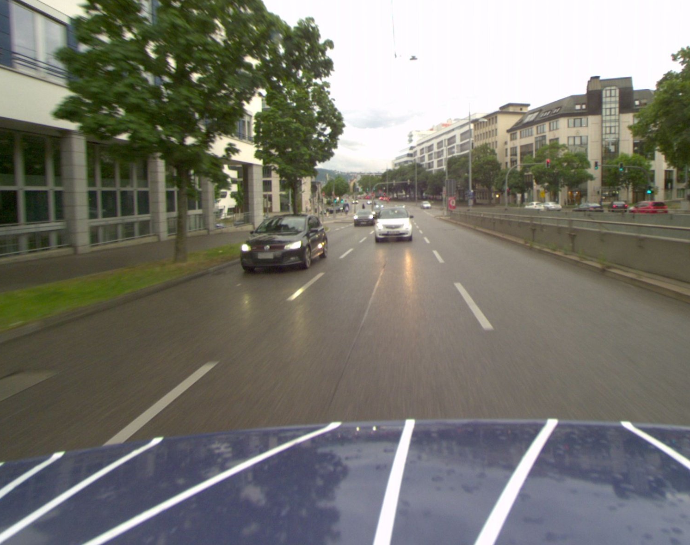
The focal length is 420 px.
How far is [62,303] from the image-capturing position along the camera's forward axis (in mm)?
8613

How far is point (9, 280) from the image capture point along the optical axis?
11.8 meters

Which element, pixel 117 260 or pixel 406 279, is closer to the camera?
pixel 406 279

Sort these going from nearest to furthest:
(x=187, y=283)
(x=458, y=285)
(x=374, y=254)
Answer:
(x=458, y=285)
(x=187, y=283)
(x=374, y=254)

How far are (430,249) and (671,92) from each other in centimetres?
3416

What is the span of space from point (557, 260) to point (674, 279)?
13.3 ft

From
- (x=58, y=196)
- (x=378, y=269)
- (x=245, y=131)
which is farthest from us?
(x=245, y=131)

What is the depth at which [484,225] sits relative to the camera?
75.6 feet

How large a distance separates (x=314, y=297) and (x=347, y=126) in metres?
17.7

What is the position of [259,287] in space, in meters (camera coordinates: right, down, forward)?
(-1.76, 0.28, 9.73)

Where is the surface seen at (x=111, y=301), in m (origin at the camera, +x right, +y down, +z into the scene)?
(-4.16, 0.45, 8.67)

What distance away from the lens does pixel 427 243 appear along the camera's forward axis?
17555 mm

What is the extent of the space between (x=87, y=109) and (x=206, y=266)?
16.2ft

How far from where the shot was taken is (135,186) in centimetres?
2241

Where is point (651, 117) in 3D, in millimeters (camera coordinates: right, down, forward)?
(30377, -15062, 35759)

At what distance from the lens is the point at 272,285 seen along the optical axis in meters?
9.88

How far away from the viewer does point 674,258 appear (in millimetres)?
6342

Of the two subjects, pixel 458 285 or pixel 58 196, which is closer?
pixel 458 285

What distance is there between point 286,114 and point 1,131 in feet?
35.6

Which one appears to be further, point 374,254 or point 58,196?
point 58,196

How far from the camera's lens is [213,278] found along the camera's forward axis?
37.6ft

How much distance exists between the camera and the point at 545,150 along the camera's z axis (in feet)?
225

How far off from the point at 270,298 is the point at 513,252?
27.8ft
